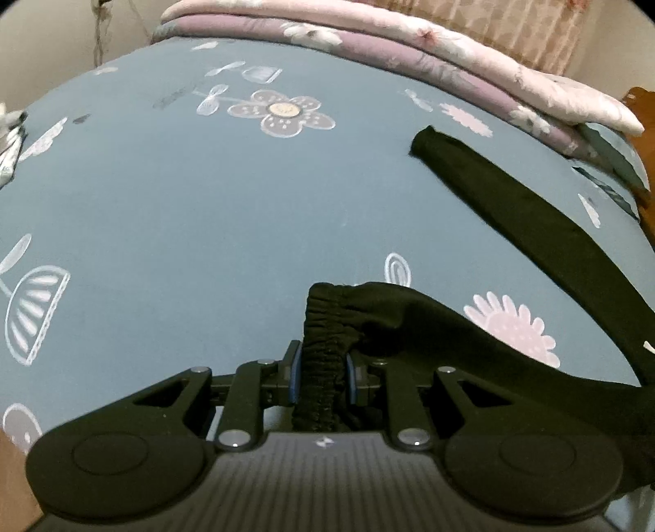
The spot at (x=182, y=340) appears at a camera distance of 206 millimetres.
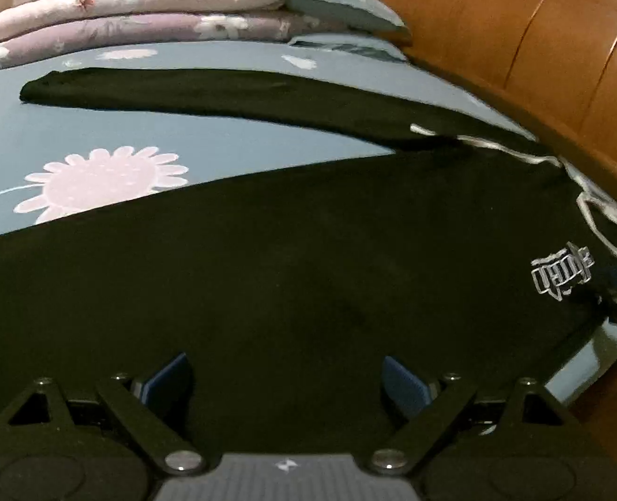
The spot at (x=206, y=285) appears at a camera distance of 175 millimetres.
